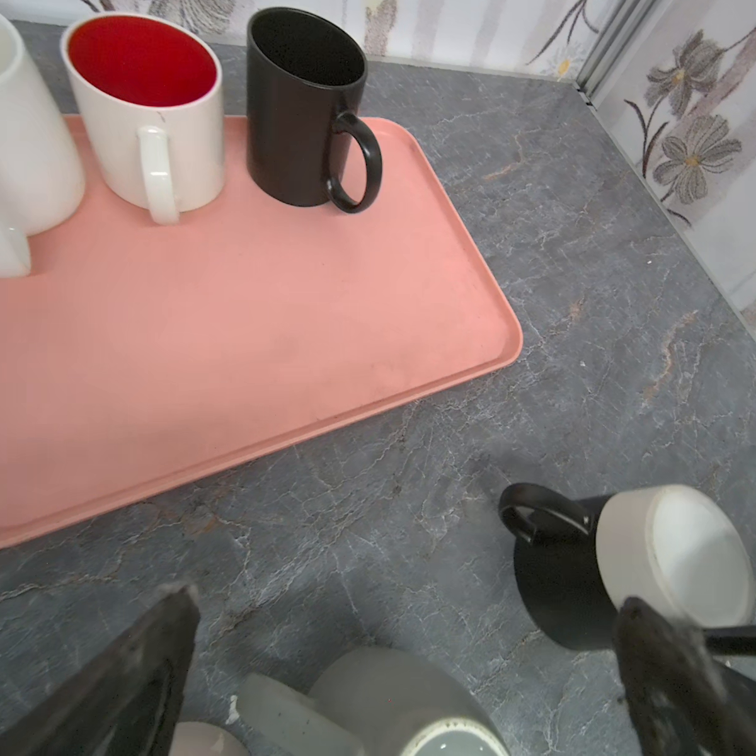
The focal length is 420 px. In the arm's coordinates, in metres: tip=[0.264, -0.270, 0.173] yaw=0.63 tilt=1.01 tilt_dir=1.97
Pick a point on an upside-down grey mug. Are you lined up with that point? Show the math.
Upside-down grey mug: at (394, 693)
Where the gripper would land if lowered straight down: (297, 620)
Offset right in the image ≈ 0.030 m
Offset up in the image ≈ -0.024 m
Image right, in the arm's axes = (cos(yaw), sin(yaw)) = (cos(0.63), sin(0.63)) = (0.808, 0.589)
Image up, in the arm's axes = (-sin(yaw), cos(yaw)) = (-0.589, 0.808)
Move = offset right × image right + offset up × image up = 0.030 × (0.808, 0.589) + (-0.024) × (-0.589, 0.808) = (0.038, -0.002) m
New position = tip + move = (0.264, -0.270) + (0.038, -0.002) = (0.302, -0.272) m
Distance to move = √(0.038² + (-0.002)²) = 0.038 m
Lined up (within 0.02 m)? 0.038 ≥ 0.02, so no
